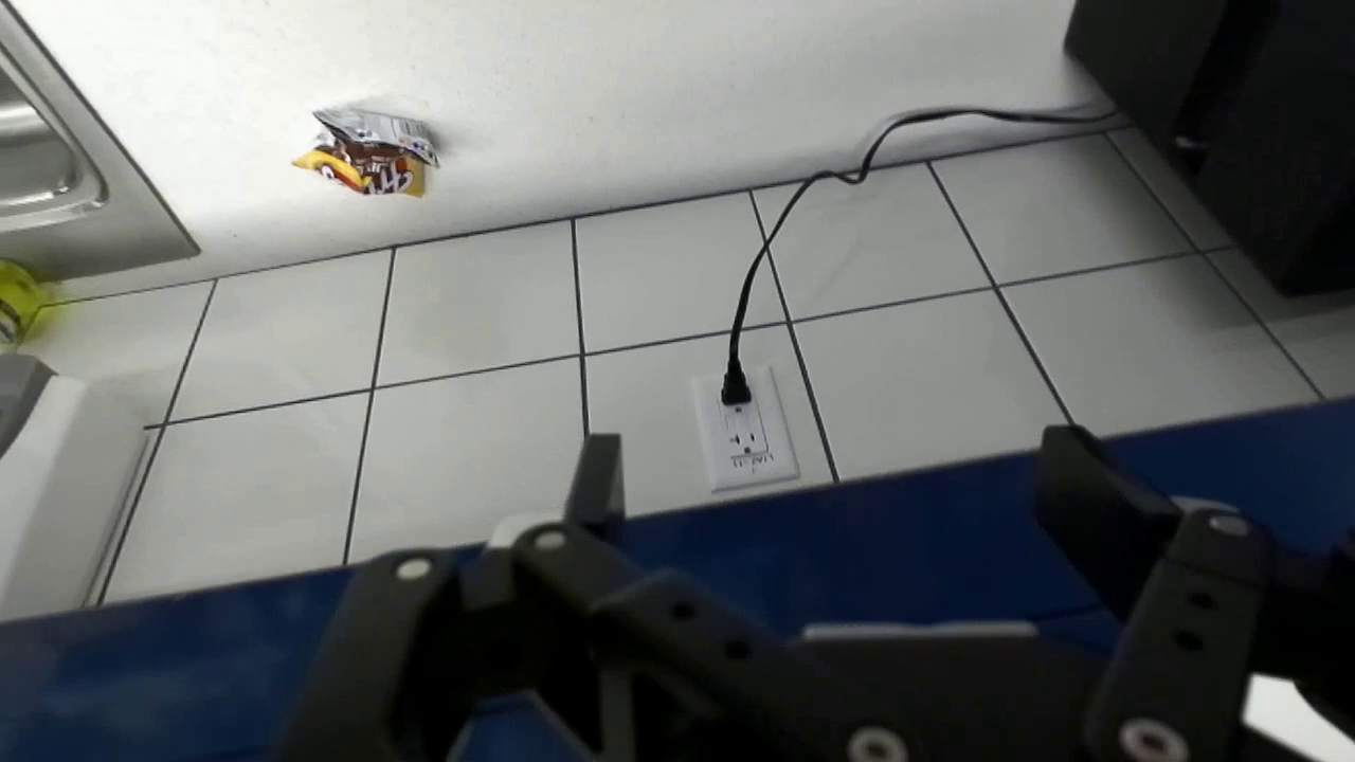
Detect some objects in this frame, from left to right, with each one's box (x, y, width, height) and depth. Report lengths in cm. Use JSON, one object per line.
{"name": "stainless steel sink", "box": [0, 0, 198, 279], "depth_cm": 77.6}
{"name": "yellow bottle", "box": [0, 260, 47, 84], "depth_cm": 82.9}
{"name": "crumpled snack wrapper", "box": [293, 109, 145, 88], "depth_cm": 70.8}
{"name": "white power outlet", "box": [692, 366, 107, 125], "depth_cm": 67.4}
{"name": "black power cord", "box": [721, 107, 396, 298], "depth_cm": 70.4}
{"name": "black appliance", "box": [1065, 0, 290, 294], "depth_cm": 56.2}

